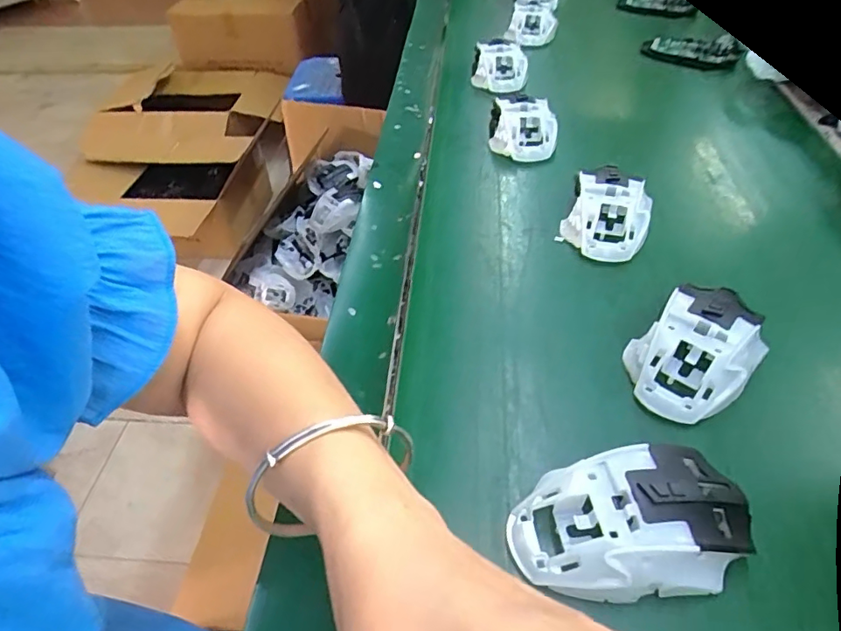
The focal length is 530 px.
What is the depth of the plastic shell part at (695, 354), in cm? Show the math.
Edge pixels: (739, 297), (644, 407)
Real span ≈ 9.2 cm
Span in pixels = √((739 - 644)² + (407 - 297)²) = 145 px
Depth = focal length · real span / span in pixels = 530 · 9.2 / 145 = 33.6 cm
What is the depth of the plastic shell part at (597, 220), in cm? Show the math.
Edge pixels: (615, 166), (584, 257)
Real span ≈ 8.0 cm
Span in pixels = √((615 - 584)² + (257 - 166)²) = 96 px
Depth = focal length · real span / span in pixels = 530 · 8.0 / 96 = 44.2 cm
